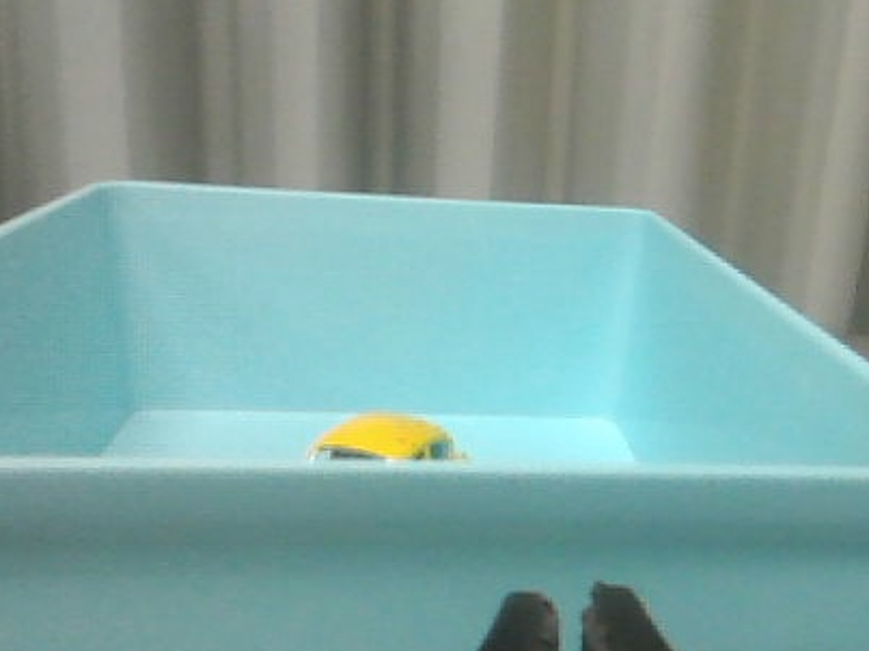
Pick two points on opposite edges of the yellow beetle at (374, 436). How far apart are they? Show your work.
True size ≈ 4.7 cm
Edges: (320, 436), (451, 436)
Size in pixels = 451 - 320 = 131 px
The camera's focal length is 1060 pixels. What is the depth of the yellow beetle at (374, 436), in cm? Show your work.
Depth = focal length · true size / size in pixels = 1060 · 4.7 / 131 = 38.0 cm
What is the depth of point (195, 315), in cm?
45.7
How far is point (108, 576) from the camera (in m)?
0.177
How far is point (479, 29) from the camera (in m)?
0.616
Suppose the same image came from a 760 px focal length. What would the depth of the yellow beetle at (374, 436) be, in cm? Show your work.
Depth = focal length · true size / size in pixels = 760 · 4.7 / 131 = 27.3 cm
